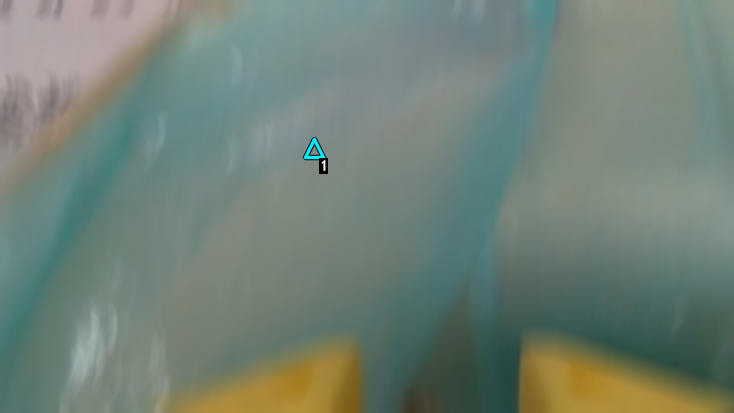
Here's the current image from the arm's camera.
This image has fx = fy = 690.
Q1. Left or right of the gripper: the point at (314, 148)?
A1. left

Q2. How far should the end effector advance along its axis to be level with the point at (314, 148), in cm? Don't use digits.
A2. seven centimetres

